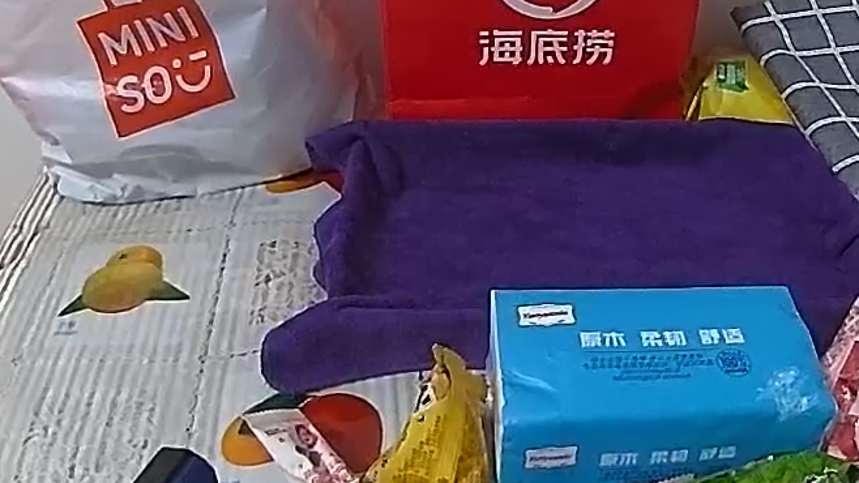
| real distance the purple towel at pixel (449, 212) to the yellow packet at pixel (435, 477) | 24 centimeters |
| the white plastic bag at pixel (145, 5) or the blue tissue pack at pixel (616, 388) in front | the blue tissue pack |
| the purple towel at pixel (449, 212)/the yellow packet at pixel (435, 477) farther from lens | the purple towel |
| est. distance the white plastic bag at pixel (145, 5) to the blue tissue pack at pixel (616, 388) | 37 centimeters |
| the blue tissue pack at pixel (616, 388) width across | 9 centimeters |
